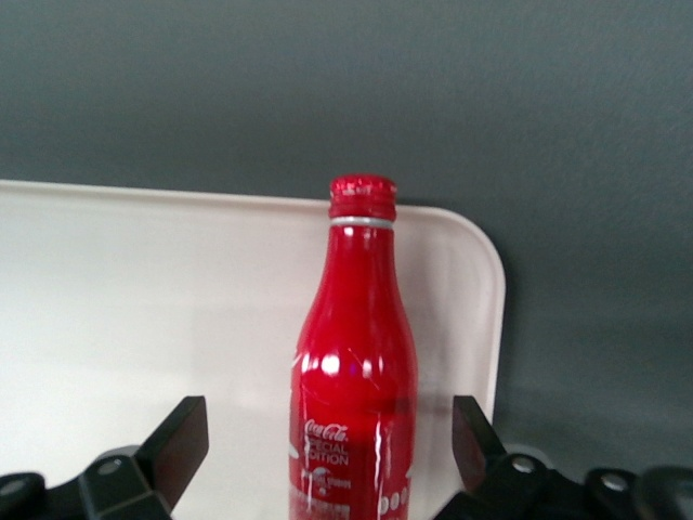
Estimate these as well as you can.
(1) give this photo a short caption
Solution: coca-cola bottle between gripper fingers
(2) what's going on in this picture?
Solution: a special edition coca-cola bottle is in front of a pale tray on a dark grey surface, with two black gripper fingers on either side of it.
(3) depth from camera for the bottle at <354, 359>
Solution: about 157 mm
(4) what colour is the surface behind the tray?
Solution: dark grey
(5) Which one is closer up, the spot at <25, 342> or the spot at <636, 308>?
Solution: the spot at <636, 308>
